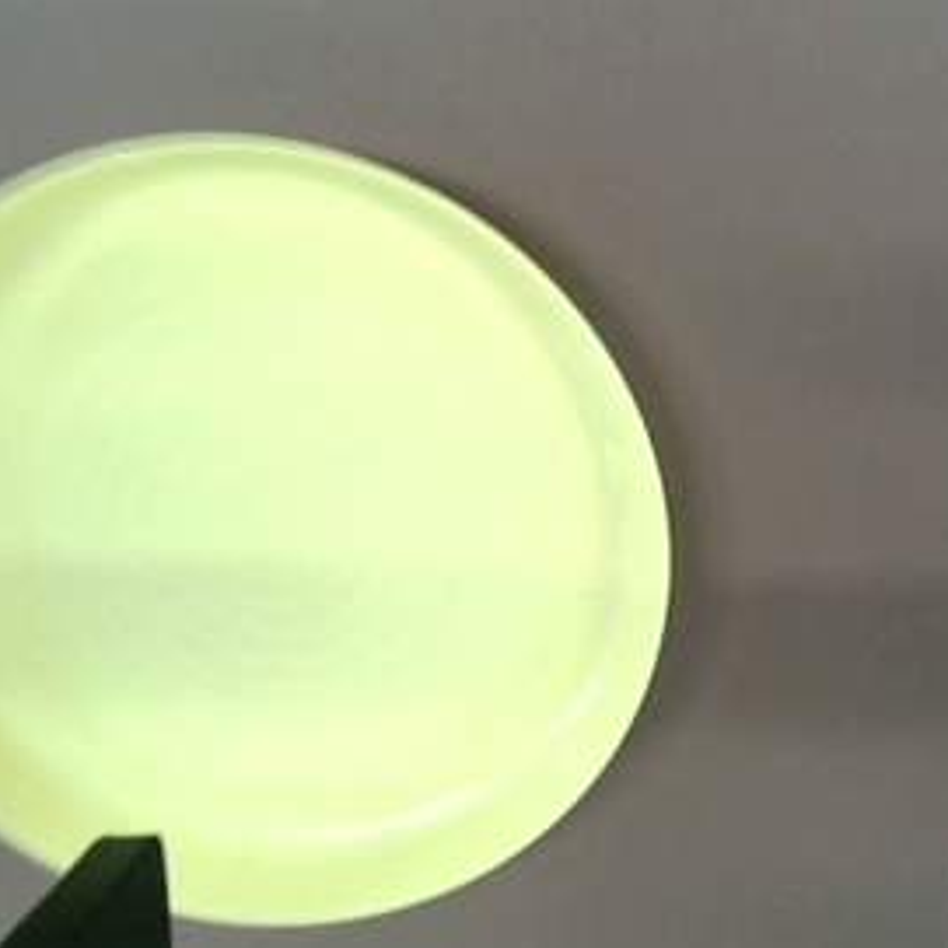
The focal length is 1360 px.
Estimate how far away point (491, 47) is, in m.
0.29
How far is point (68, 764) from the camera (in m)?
0.32
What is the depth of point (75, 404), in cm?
30.0
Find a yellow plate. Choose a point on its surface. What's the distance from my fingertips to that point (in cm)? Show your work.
Where the fingertips would meet: pixel (580, 879), depth ≈ 16.4 cm
Yellow plate: pixel (246, 522), depth ≈ 30.8 cm
Ahead = object depth - fingertip depth = 30.8 - 16.4 = 14.4 cm
Right of the fingertips ≈ -8.6 cm
Down from the fingertips ≈ -2.9 cm
Total distance = √(ahead² + right² + down²) = √(14.4² + (-8.6)² + (-2.9)²) = 17.0 cm
